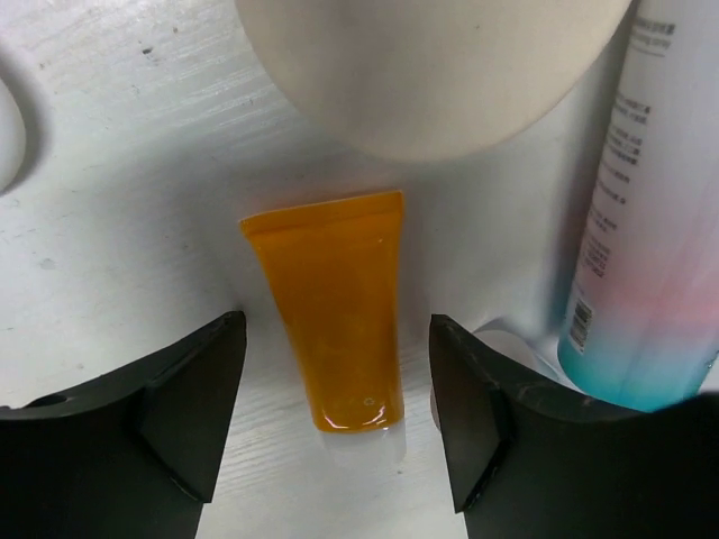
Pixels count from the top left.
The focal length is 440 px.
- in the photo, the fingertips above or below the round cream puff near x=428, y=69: below
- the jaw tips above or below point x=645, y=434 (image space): above
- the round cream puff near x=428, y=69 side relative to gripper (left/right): right
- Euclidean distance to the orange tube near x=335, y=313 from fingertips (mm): 14
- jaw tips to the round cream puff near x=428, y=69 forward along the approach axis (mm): 18
